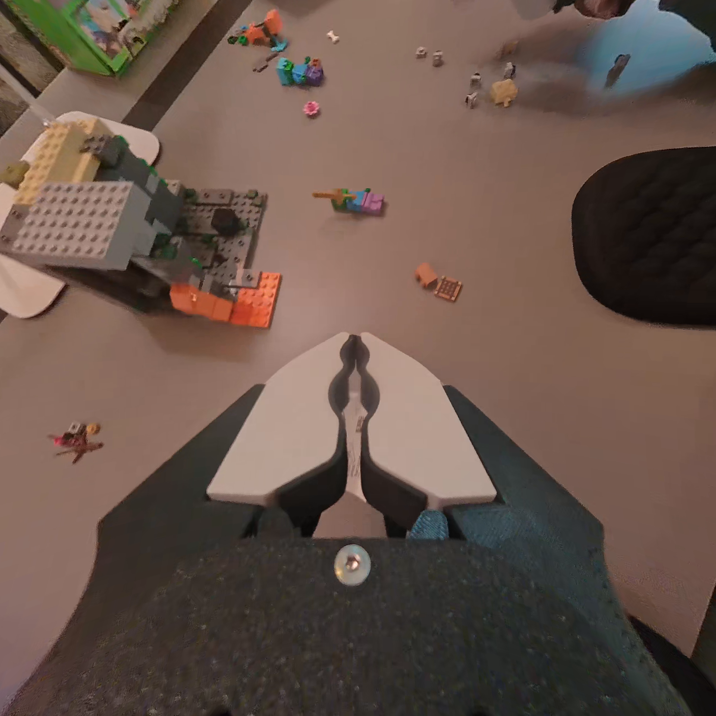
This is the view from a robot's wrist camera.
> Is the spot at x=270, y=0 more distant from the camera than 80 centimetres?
no
